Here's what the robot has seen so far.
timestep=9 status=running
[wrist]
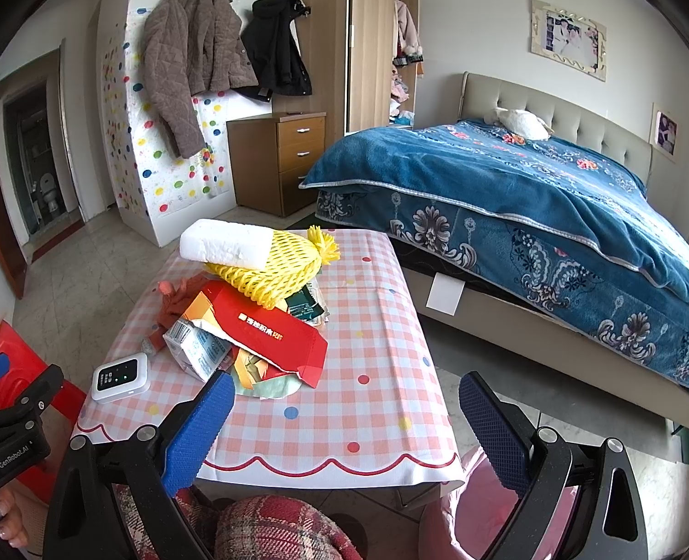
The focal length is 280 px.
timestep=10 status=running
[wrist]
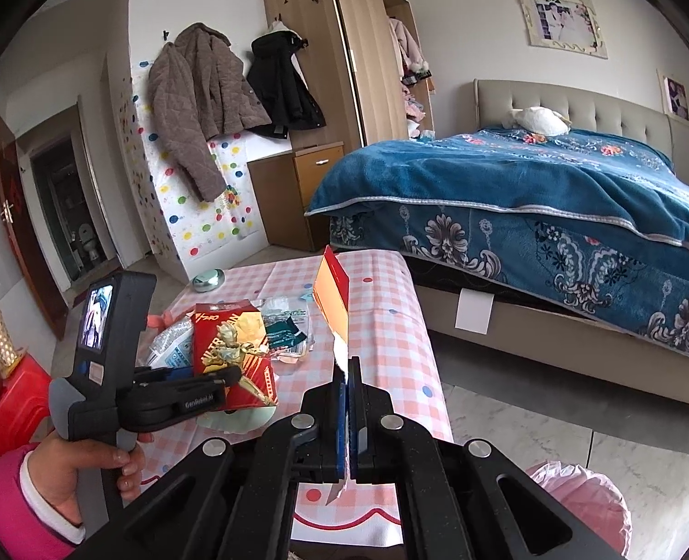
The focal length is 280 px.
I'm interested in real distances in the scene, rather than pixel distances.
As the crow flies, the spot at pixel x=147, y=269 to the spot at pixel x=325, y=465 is 266.8 centimetres.
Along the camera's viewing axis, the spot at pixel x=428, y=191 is 48.5 centimetres out.
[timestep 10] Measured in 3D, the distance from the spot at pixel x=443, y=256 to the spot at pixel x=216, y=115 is 139.2 centimetres.
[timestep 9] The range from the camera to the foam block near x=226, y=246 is 27.7 centimetres.
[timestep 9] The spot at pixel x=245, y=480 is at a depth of 19.9 centimetres.
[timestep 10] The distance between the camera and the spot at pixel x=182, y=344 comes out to 25.6 centimetres.
